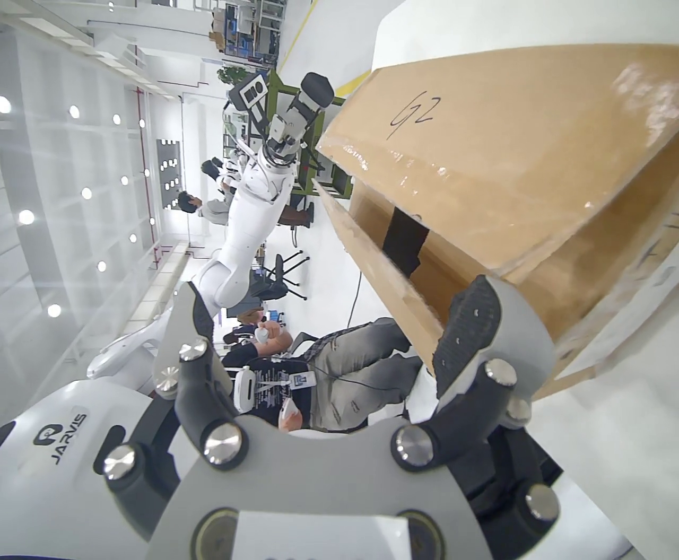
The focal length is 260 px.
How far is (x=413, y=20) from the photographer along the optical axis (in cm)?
47.0

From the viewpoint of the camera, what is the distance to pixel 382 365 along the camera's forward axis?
903 mm

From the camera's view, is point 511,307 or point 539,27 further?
point 539,27

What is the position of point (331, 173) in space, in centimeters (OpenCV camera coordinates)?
(1.5, -81.3, 212.9)

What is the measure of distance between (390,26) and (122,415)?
0.934m

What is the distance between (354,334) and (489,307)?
0.978m

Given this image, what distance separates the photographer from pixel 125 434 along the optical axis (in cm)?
35.0

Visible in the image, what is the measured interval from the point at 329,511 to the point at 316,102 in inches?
20.07

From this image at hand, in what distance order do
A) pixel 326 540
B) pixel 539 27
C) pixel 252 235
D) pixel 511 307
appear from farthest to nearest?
pixel 252 235
pixel 539 27
pixel 511 307
pixel 326 540

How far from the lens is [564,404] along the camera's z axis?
25.2 centimetres

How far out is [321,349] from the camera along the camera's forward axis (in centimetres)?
110.7

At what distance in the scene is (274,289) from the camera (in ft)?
10.374

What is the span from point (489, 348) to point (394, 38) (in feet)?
2.384

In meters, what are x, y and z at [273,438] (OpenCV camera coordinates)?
(-0.013, 0.041, 0.059)

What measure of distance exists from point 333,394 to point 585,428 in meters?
0.857

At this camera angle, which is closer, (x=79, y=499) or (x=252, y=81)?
(x=79, y=499)

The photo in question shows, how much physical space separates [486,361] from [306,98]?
489 millimetres

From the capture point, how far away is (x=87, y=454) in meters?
0.294

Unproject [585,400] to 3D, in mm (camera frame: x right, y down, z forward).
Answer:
(264, 135, 232)

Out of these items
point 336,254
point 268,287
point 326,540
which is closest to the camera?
point 326,540

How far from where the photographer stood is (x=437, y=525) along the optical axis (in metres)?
0.047

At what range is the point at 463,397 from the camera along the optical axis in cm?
6.5

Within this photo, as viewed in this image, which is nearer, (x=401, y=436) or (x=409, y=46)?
(x=401, y=436)
